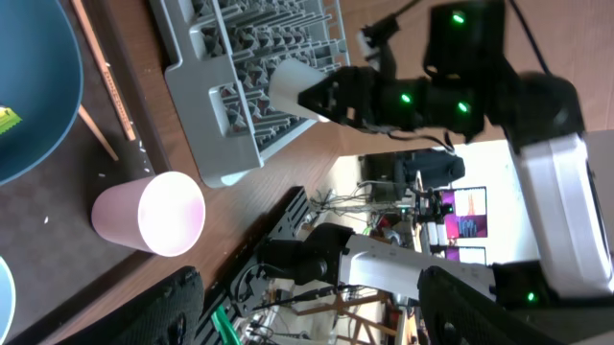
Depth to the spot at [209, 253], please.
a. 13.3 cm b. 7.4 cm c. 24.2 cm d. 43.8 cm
d
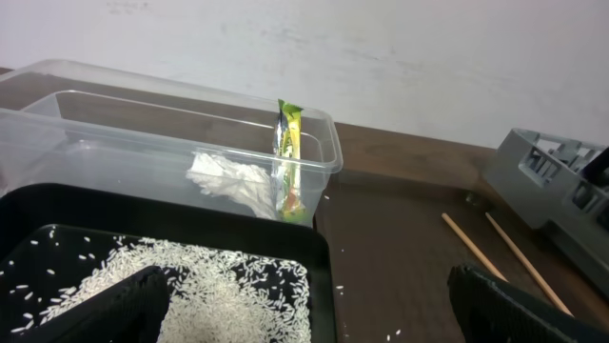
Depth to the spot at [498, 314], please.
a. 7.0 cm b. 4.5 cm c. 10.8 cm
a
